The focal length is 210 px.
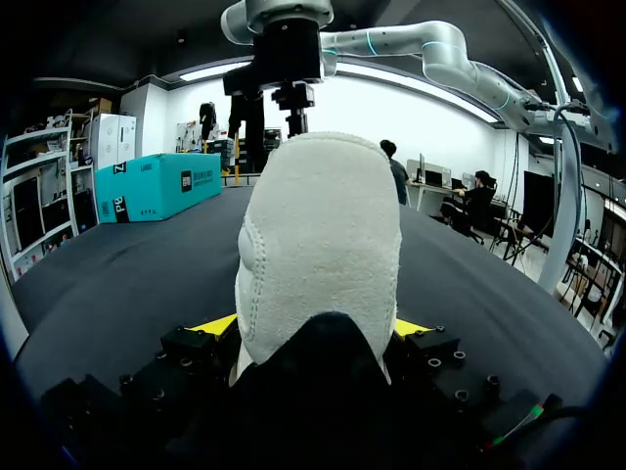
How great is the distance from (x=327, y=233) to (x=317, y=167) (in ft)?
0.07

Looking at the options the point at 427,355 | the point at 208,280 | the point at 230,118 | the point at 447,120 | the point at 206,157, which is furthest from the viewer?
the point at 447,120

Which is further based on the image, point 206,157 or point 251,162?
point 251,162

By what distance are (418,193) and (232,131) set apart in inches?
112.38

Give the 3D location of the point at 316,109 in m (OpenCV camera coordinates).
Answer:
(0.082, -2.039, 2.767)

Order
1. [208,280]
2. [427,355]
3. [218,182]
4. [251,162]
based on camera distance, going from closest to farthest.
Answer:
1. [427,355]
2. [208,280]
3. [218,182]
4. [251,162]

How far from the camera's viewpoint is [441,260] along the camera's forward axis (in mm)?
252

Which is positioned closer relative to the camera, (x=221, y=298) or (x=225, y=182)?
(x=221, y=298)

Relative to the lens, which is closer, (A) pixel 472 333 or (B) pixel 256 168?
(A) pixel 472 333

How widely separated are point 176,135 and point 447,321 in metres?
4.06

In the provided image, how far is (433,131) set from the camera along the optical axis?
9.337 feet

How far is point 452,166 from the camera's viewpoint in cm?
307.5

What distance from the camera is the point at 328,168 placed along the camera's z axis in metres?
0.07

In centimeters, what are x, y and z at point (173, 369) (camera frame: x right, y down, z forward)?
(-4.8, 4.5, 5.0)

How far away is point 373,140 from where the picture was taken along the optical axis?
2.95 m

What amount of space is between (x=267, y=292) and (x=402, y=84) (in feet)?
12.42

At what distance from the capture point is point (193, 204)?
527mm

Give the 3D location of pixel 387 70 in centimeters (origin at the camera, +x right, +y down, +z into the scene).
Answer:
(114.7, -252.6, 215.9)

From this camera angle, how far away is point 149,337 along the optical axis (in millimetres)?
107

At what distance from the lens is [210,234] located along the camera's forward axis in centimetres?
31.6

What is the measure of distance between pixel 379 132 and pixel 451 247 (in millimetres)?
3247

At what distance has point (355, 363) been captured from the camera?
60mm
